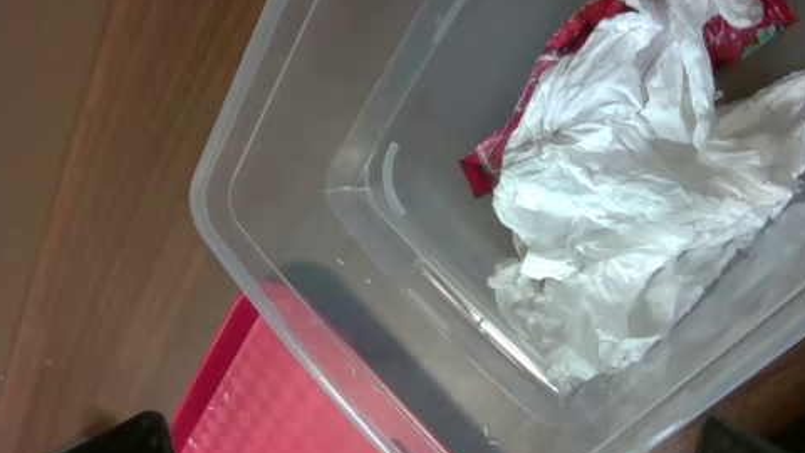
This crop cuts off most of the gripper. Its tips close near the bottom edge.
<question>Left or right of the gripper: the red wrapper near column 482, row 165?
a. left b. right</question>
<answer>b</answer>
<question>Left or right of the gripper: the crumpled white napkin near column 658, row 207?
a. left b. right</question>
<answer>b</answer>
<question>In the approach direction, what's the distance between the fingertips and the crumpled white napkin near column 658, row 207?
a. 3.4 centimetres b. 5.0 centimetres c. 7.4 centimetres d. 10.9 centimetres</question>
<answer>d</answer>
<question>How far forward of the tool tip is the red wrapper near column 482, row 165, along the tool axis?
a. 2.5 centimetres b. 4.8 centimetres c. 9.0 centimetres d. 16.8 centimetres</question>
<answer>d</answer>
